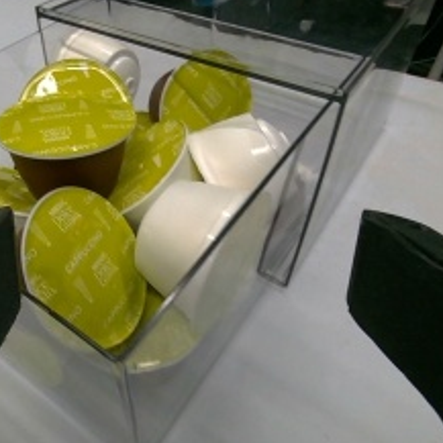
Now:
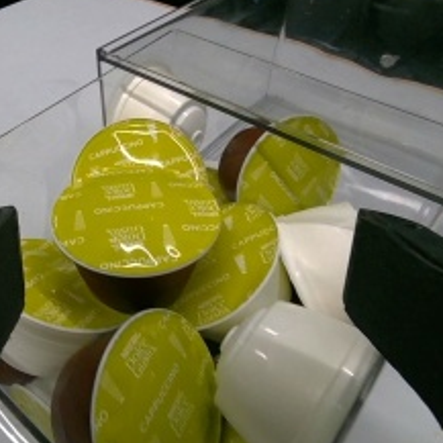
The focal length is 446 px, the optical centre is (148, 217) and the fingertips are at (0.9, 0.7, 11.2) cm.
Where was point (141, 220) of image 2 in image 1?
[69, 123]
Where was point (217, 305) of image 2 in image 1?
[137, 192]
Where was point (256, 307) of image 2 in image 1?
[165, 187]
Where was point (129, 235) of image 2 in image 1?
[58, 133]
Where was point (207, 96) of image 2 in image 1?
[128, 34]
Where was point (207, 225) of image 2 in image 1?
[124, 125]
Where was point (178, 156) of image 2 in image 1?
[107, 87]
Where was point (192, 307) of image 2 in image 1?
[119, 200]
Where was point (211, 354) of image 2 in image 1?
[133, 231]
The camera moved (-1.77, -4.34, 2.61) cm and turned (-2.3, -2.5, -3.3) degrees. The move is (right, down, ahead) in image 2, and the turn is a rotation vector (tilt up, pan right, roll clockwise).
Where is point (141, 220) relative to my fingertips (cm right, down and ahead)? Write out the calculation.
Same point in image 1: (69, 123)
Lens distortion: small
Corrected for the turn = (69, 123) rotated by (2.3, 2.5, 3.3) degrees = (94, 101)
Parallax in y = 101 - 220 = -119 px
Pixels from centre = 101 - 217 = -116 px
Depth = (focal length · move down - pixels from centre · move ahead) / parallax = (446 · (-4.34) - (-116) · 2.61) / (-119) = (-1935.64 - (-302.76)) / (-119) = -1632.88 / (-119) = 13.7 cm
Right of the camera = (x - centre x) · depth / focal length = (141 - 148) · 13.7 / 446 = -0.2 cm
Down from the camera = (y - centre y) · depth / focal length = (220 - 217) · 13.7 / 446 = 0.1 cm
From the fingertips = (right, down, depth) - fingertips = (-0.2, 0.1, 13.7) - (0.9, 0.7, 11.2) = (-1.1, -0.6, 2.5) cm
Would closing now pinch that exact spot? no
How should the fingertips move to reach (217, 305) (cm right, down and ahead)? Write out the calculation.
Same point in image 1: (137, 192)
Lens distortion: small
Corrected for the turn = (137, 192) rotated by (2.3, 2.5, 3.3) degrees = (158, 174)
Parallax in y = 174 - 305 = -131 px
Pixels from centre = 174 - 217 = -43 px
Depth = (focal length · move down - pixels from centre · move ahead) / parallax = (446 · (-4.34) - (-43) · 2.61) / (-131) = (-1935.64 - (-112.23)) / (-131) = -1823.41 / (-131) = 13.9 cm
Right of the camera = (x - centre x) · depth / focal length = (217 - 148) · 13.9 / 446 = 2.2 cm
Down from the camera = (y - centre y) · depth / focal length = (305 - 217) · 13.9 / 446 = 2.7 cm
From the fingertips = (right, down, depth) - fingertips = (2.2, 2.7, 13.9) - (0.9, 0.7, 11.2) = (1.3, 2.0, 2.7) cm
Would closing now pinch that exact spot? no
